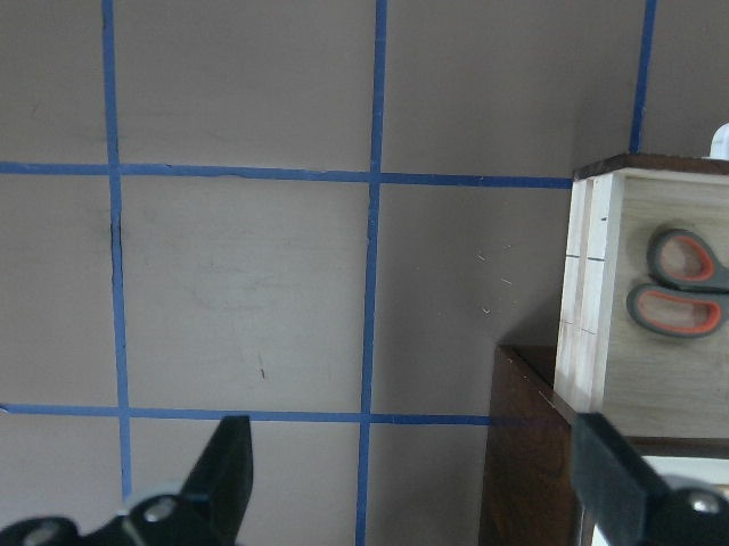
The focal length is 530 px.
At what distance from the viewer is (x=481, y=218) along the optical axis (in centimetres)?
49.7

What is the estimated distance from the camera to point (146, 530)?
0.09m

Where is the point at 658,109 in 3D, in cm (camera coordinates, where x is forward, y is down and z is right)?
(49.3, -15.2, 27.1)

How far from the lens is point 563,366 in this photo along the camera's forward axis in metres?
0.40

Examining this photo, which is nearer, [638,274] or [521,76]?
[638,274]

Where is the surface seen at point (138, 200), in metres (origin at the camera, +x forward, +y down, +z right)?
(0.483, -0.065, -0.212)

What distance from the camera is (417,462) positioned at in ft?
1.72

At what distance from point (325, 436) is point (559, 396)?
23.4 centimetres

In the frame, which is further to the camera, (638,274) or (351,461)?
(351,461)

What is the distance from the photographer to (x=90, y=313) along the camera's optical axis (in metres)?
0.50

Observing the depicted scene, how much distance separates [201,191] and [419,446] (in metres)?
0.32

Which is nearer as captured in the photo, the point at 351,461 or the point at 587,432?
the point at 587,432

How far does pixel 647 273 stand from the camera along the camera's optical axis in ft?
1.27

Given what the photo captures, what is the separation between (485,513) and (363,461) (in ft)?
0.42

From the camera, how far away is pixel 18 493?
51.6 centimetres

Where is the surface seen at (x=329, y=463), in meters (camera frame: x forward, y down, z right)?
(0.521, 0.190, -0.039)

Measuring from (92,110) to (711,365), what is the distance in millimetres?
549

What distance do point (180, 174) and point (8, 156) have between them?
15.1cm

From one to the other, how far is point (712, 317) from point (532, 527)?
0.20m

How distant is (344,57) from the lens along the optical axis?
47.6cm

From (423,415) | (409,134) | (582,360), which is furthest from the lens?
(423,415)

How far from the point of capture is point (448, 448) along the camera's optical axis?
0.52m

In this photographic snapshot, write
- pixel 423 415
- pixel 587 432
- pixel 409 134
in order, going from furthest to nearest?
pixel 423 415 → pixel 409 134 → pixel 587 432
